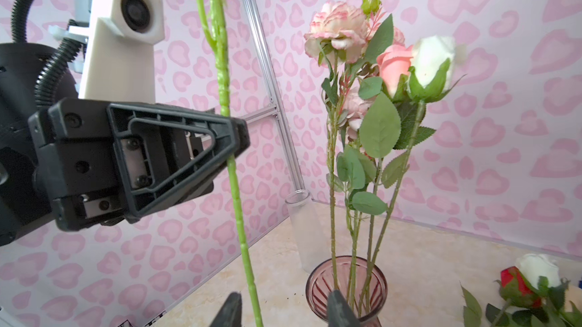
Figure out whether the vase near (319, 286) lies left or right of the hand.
right

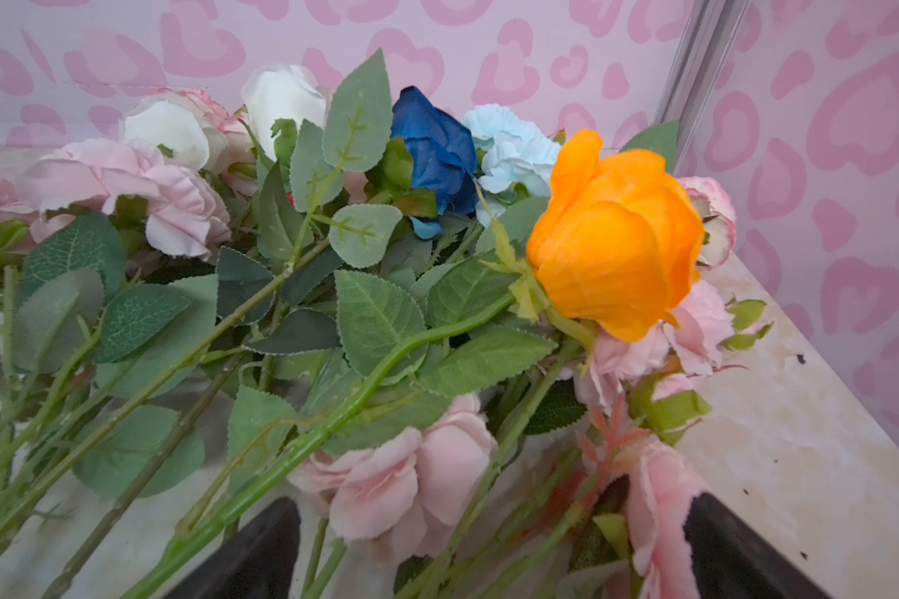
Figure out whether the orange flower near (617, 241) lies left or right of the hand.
right

